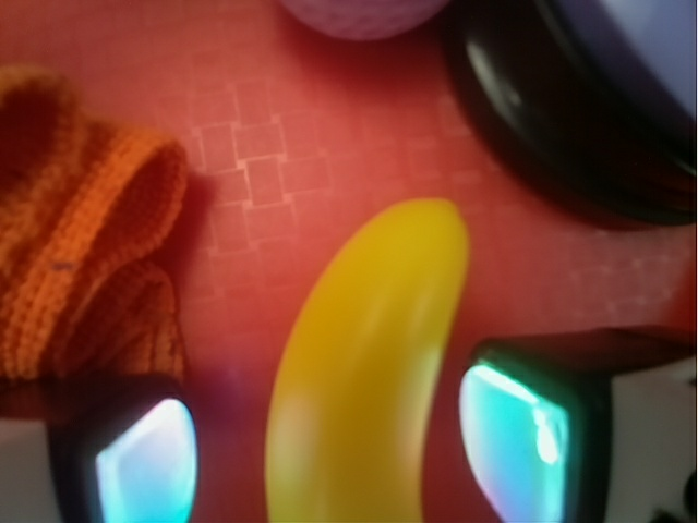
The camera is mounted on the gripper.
<question>How much distance lies between the surface at column 546, row 169 and the surface at column 226, row 342, point to point?</question>
<answer>about 0.070 m</answer>
<question>The surface at column 617, row 280 — depth?</question>
<answer>about 0.073 m</answer>
<question>What is the Euclidean distance between the surface at column 123, row 68 and the surface at column 617, row 280?</question>
<answer>about 0.115 m</answer>
